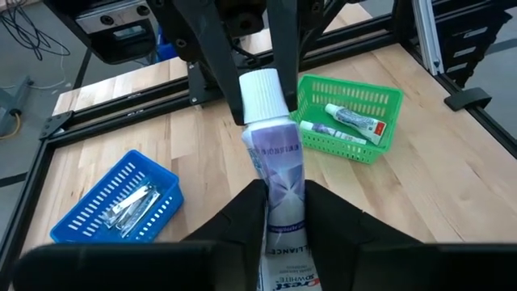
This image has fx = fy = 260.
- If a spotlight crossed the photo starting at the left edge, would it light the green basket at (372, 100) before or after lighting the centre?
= after
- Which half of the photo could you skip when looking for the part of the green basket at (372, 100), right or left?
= left
